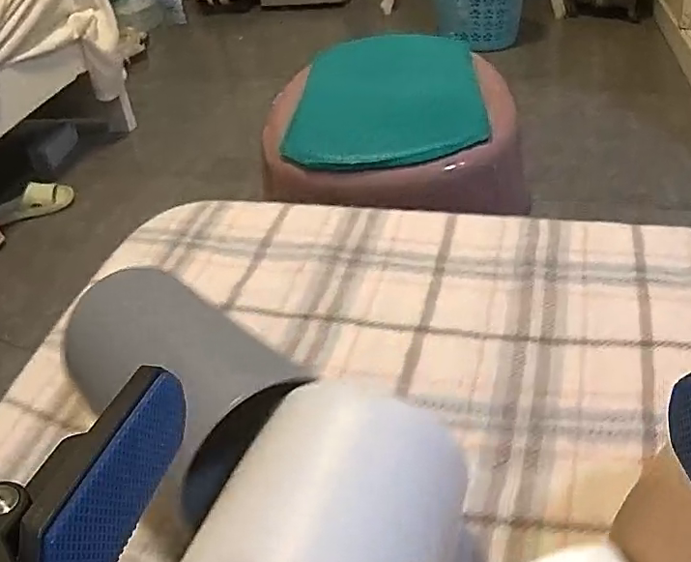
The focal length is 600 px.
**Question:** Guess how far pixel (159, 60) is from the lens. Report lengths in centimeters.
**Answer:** 216.2 cm

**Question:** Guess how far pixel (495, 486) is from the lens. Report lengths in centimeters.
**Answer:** 20.9 cm

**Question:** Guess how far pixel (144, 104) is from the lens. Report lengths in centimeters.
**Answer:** 183.1 cm

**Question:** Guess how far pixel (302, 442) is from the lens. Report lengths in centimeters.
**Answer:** 15.9 cm

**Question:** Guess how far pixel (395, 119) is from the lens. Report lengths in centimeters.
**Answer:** 52.7 cm

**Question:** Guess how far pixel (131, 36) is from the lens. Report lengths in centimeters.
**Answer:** 224.8 cm

